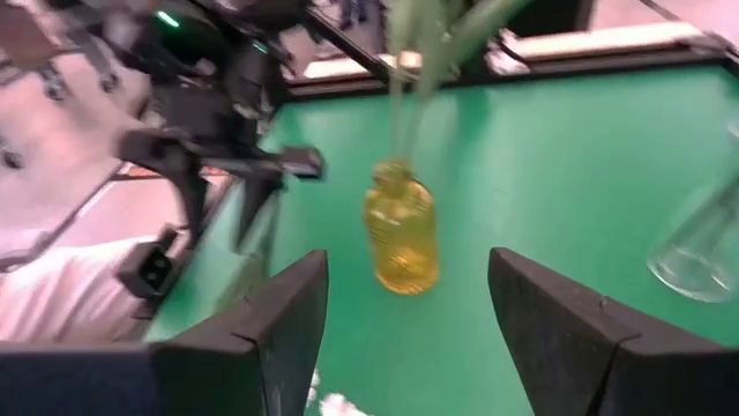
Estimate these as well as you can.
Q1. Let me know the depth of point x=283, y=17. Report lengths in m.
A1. about 0.34 metres

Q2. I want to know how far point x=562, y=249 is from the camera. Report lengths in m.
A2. about 0.37 metres

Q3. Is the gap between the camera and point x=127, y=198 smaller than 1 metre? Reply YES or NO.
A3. NO

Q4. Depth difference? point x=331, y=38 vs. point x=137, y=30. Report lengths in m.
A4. about 0.36 metres

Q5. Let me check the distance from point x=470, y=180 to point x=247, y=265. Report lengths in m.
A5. about 0.29 metres

